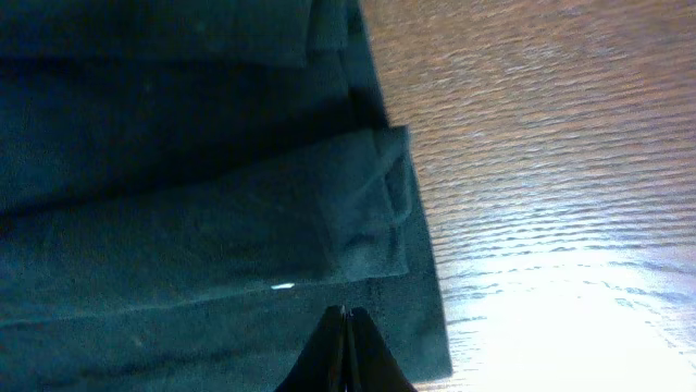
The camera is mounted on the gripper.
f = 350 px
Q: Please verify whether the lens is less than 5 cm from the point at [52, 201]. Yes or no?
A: No.
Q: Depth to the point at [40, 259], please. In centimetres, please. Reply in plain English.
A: Its depth is about 13 cm.
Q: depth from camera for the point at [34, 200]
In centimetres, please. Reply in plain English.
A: It's roughly 13 cm from the lens.
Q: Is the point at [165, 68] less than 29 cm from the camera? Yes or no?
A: Yes.
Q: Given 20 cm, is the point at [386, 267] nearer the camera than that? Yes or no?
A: Yes.
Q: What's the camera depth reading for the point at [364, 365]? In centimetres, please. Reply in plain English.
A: It's about 6 cm away.
